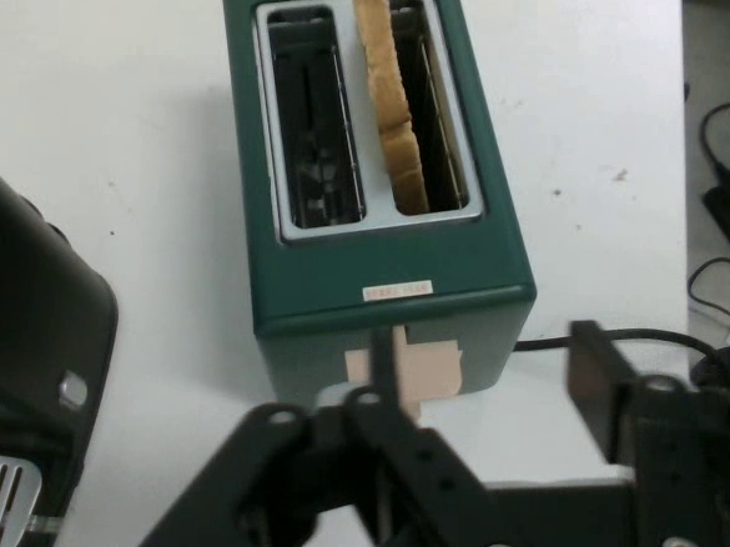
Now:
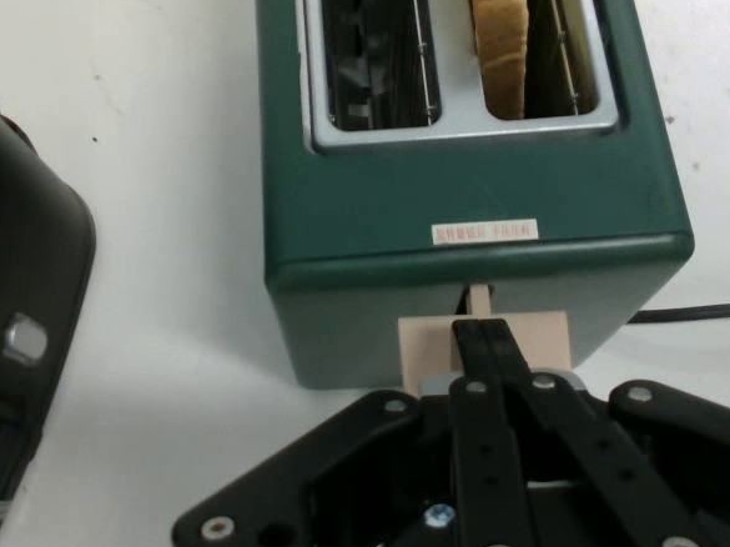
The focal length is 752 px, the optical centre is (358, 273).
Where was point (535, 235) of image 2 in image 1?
[431, 290]
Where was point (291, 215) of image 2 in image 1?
[270, 286]
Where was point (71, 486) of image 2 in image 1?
[109, 504]
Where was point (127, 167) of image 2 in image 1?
[139, 253]
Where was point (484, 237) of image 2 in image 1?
[397, 294]
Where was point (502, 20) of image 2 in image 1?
[401, 151]
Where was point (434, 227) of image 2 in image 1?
[364, 289]
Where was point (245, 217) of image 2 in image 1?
[233, 287]
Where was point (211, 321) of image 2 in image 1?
[211, 369]
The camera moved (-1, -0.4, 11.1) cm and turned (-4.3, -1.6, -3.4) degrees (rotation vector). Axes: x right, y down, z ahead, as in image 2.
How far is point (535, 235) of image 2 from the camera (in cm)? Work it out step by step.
Same point in image 1: (431, 290)
Lens distortion: small
Without the rotation = (431, 290) rotated by (4.3, 1.6, 3.4) degrees = (453, 238)
Parallax in x = 453 − 535 = -82 px
Pixels from centre = 453 − 358 = 95 px
Depth = (focal length × move right − pixels from centre × move ahead) ÷ parallax = (752 × (-1) − 95 × 11.1) ÷ (-82) = (-752 − 1054.5) ÷ (-82) = -1806.5 ÷ (-82) = 22.0 cm
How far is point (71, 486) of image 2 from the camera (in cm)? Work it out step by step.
Same point in image 1: (109, 504)
Lens distortion: small
Without the rotation = (109, 504) rotated by (4.3, 1.6, 3.4) degrees = (125, 428)
Parallax in y = 428 − 486 = -58 px
Pixels from centre = 428 − 273 = 155 px
Depth = (focal length × move down − pixels from centre × move ahead) ÷ parallax = (752 × (-0.4) − 155 × 11.1) ÷ (-58) = (-300.8 − 1720.5) ÷ (-58) = -2021.3 ÷ (-58) = 34.9 cm
